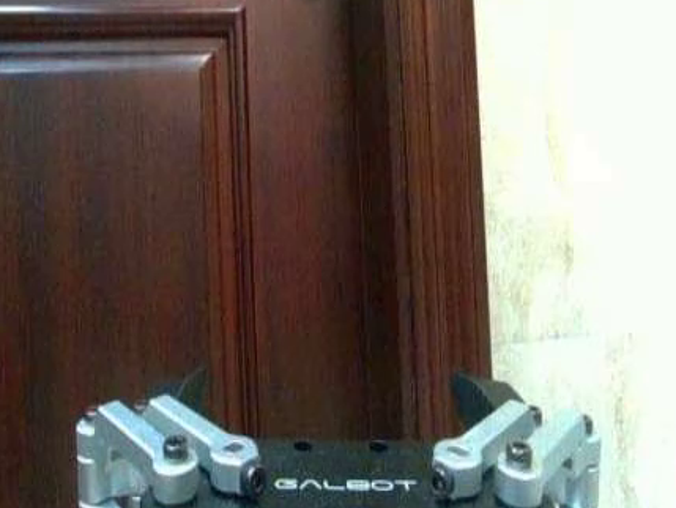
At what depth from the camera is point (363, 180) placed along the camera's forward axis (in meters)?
0.511

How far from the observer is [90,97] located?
47.2cm

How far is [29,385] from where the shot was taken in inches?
18.41

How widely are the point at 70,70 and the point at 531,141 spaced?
435 millimetres

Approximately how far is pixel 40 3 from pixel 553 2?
18.97 inches

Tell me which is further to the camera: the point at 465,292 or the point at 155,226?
the point at 155,226

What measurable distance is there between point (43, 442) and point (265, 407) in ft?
0.691

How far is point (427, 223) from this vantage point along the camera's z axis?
1.424ft

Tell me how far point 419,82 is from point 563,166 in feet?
0.500

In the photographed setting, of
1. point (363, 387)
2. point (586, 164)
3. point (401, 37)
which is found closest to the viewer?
point (401, 37)

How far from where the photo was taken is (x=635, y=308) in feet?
1.633

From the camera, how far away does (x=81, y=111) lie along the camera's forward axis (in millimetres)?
470

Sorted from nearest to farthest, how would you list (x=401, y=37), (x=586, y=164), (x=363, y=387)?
1. (x=401, y=37)
2. (x=586, y=164)
3. (x=363, y=387)

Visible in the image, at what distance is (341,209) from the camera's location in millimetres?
530

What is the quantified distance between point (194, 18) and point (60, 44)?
5.05 inches

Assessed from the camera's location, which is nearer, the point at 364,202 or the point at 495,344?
the point at 495,344

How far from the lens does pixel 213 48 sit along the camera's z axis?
498 mm

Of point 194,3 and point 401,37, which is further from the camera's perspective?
point 194,3

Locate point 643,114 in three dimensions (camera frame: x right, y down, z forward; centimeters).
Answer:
(29.0, -10.0, 49.9)

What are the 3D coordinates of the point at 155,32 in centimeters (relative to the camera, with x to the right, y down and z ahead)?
(-17.9, -16.4, 48.4)

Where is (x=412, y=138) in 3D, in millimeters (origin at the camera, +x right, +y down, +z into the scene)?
(63, -74, 435)

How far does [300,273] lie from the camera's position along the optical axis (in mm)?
522

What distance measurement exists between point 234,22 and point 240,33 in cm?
1.0
